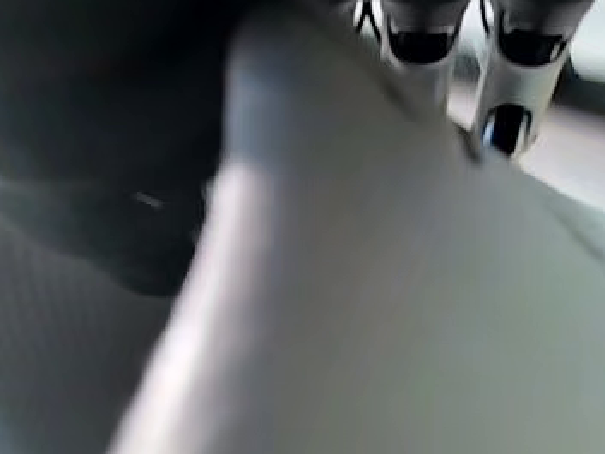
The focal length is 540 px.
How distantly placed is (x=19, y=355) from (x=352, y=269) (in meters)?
0.042

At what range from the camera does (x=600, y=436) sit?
84mm

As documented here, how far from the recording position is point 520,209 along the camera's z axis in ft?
0.301

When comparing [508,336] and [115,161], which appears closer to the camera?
[115,161]

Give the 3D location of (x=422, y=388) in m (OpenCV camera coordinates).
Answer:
(0.015, 0.019, 0.063)

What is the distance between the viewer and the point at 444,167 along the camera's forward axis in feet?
0.254

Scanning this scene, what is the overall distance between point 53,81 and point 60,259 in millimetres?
29

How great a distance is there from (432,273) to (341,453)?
0.091 ft

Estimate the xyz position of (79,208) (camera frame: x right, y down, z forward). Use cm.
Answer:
(-2.5, -0.2, 6.1)

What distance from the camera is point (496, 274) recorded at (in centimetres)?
8.1

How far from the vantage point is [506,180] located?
9.1 centimetres

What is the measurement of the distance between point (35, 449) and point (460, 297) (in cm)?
5.7

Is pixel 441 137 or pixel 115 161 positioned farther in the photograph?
pixel 441 137

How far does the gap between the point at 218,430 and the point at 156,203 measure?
0.089ft

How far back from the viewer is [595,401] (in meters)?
0.088

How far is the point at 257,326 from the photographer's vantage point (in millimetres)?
56

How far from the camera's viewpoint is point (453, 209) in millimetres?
77

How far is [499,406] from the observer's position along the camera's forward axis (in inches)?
2.78

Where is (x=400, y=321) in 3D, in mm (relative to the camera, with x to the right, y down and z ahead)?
(12, 12, 65)

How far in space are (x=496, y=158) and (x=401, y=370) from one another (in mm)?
46
